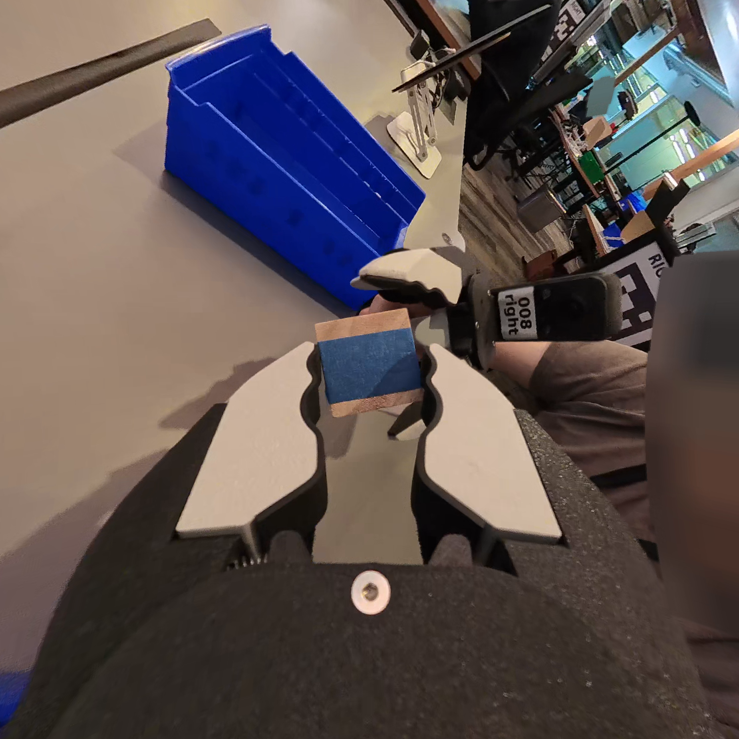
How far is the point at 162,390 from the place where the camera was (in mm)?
269

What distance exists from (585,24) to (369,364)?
199.9 centimetres

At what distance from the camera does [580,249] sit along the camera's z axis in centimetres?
293.3

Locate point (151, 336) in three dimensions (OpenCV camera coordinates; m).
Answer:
(-0.186, -0.028, 0.279)

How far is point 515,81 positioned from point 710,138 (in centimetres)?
575.7

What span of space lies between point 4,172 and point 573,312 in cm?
44.1

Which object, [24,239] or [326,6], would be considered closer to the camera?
[24,239]

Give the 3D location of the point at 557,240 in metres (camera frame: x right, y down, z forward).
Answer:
(2.781, -1.907, 4.678)

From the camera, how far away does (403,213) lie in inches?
20.53

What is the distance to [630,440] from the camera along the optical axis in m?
0.383

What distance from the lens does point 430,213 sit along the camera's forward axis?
73.8cm

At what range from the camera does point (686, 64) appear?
4665 millimetres

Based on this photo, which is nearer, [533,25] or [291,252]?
[291,252]

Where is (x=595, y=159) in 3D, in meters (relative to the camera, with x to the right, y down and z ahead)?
(2.564, -2.377, 3.568)

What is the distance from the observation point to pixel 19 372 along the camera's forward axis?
0.221m

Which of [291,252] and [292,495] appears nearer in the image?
[292,495]

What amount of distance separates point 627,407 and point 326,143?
0.538 metres

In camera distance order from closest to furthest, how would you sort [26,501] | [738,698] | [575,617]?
[575,617] → [26,501] → [738,698]

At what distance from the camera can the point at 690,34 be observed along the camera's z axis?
4.506 meters

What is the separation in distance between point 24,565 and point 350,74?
105.3 centimetres

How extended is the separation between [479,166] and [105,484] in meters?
2.395

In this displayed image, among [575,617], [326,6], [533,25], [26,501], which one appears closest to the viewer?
[575,617]

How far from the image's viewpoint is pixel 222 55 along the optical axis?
328mm
